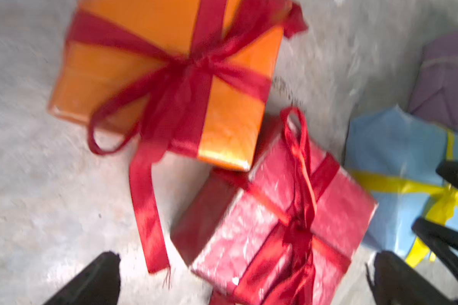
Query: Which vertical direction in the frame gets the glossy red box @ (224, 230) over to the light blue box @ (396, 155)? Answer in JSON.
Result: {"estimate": "up"}
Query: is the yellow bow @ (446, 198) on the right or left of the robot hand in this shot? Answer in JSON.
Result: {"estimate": "right"}
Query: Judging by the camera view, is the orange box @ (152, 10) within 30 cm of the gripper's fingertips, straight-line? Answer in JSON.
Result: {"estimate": true}
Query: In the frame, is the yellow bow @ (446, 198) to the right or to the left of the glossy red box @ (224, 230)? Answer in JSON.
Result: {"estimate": "right"}
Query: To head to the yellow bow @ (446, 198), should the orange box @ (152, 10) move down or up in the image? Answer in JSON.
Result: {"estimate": "down"}
